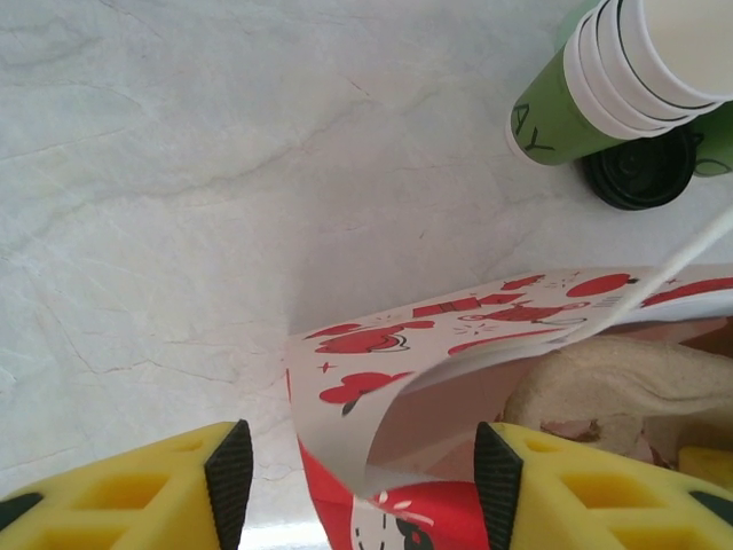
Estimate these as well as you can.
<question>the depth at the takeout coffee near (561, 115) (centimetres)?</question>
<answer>Depth: 30.2 cm.</answer>
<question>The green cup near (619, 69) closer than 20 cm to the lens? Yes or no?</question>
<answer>No.</answer>
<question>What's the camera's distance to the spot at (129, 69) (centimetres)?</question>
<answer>The spot at (129, 69) sits about 32.4 cm away.</answer>
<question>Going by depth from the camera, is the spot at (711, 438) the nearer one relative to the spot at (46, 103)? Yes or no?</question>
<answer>Yes.</answer>
